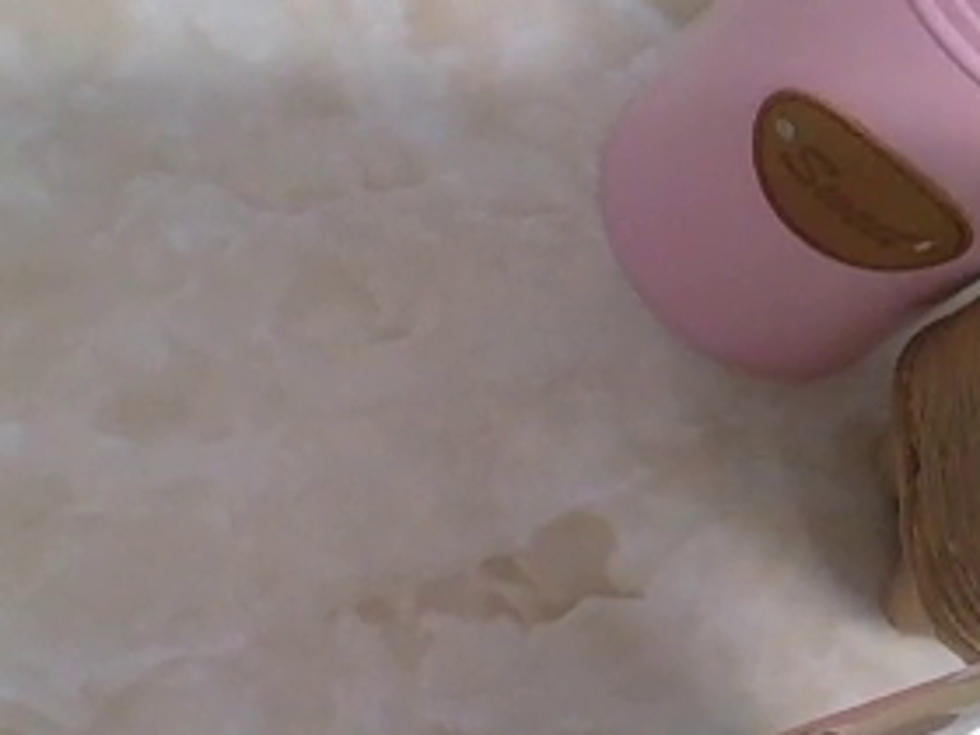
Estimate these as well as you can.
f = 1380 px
Q1. Suppose the image is mirrored so that its top and bottom trade places. Is the pink cup then on the left or right side?
A1. Right

Q2. Which way should the camera pan to bring the pink cup to the centre of the view, right or left?
A2. Right

